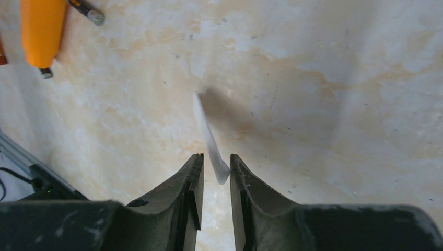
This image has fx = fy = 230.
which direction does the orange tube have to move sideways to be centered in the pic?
right

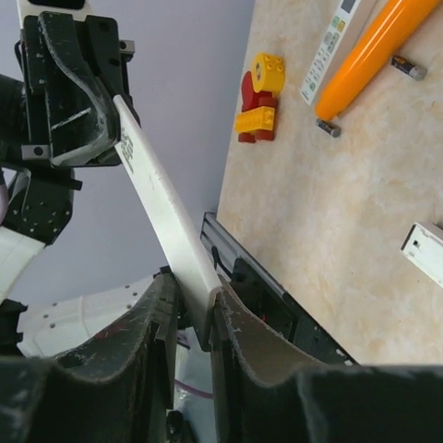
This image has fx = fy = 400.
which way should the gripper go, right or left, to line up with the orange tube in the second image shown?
right

